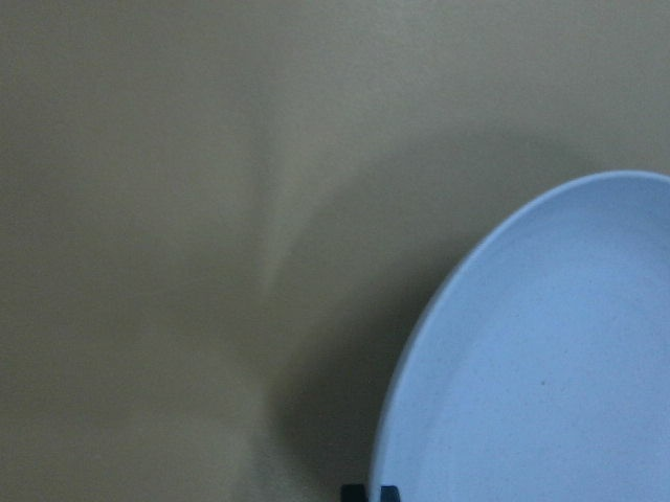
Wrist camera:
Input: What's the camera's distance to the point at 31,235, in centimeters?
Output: 15.8 centimeters
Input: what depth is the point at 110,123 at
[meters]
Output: 0.164 meters
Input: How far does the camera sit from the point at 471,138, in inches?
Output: 8.1 inches
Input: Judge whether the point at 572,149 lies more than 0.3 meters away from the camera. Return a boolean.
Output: False
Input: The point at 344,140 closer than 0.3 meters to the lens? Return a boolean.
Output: True
